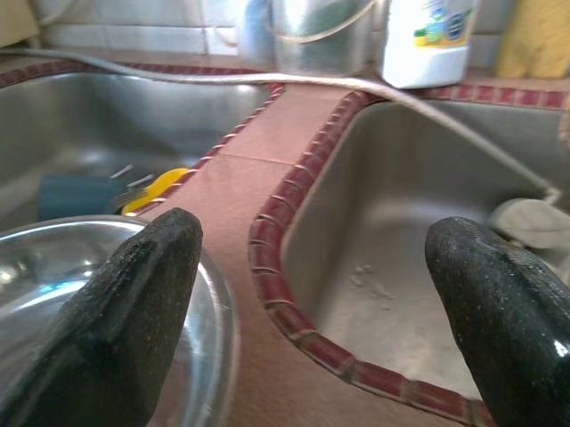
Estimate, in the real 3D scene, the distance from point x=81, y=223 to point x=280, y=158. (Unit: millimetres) 141 millimetres
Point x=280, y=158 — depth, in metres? 0.262 metres
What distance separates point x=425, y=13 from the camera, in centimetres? 31.9 centimetres
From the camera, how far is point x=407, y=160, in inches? 15.7 inches
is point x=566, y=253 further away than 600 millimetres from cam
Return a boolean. False
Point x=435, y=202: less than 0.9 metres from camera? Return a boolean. True
